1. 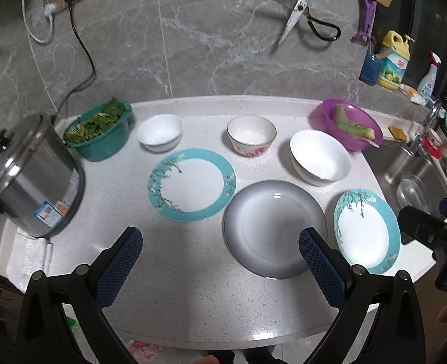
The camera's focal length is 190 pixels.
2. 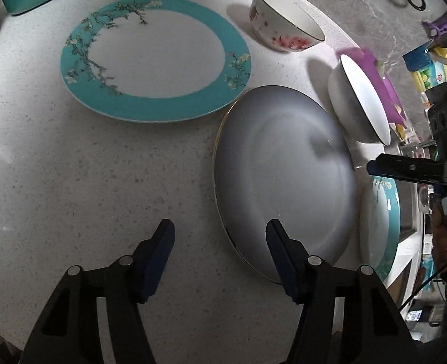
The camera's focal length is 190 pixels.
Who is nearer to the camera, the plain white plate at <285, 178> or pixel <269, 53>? The plain white plate at <285, 178>.
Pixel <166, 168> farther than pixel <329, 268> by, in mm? 79 millimeters.
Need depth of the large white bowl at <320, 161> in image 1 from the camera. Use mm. 454 millimeters.
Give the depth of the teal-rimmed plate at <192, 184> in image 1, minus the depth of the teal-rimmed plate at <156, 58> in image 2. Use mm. 264 millimeters.
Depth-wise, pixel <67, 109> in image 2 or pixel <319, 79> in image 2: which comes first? Pixel <67, 109> in image 2.
